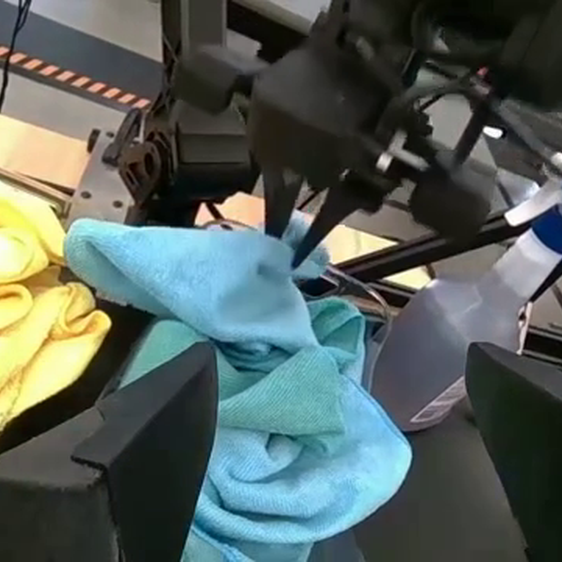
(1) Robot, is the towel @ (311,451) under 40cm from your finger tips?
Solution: Yes
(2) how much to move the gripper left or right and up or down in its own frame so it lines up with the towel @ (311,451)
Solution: Left by 0.4cm; down by 13.2cm
